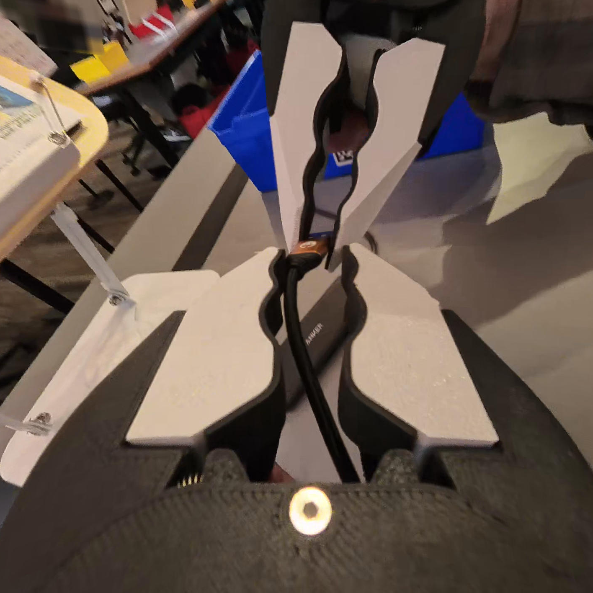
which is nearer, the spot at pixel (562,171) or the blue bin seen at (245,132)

the spot at pixel (562,171)

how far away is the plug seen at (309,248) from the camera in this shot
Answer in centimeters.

roughly 13.5 cm

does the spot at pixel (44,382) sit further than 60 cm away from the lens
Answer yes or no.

no

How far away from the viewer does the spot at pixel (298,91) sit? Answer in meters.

roughly 0.139 m

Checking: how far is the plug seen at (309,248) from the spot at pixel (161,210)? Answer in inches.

roughly 17.8 in

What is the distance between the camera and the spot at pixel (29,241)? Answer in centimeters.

roughly 292.5 cm

